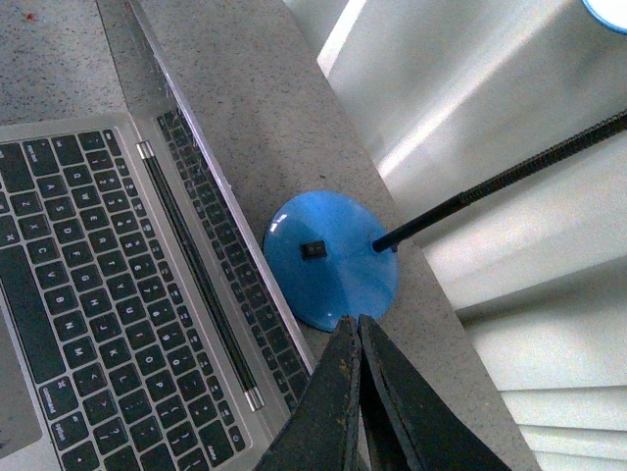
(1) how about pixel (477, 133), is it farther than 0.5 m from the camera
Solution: No.
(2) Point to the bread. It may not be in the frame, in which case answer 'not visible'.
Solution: not visible
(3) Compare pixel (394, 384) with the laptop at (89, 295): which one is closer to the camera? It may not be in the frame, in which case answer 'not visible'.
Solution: pixel (394, 384)
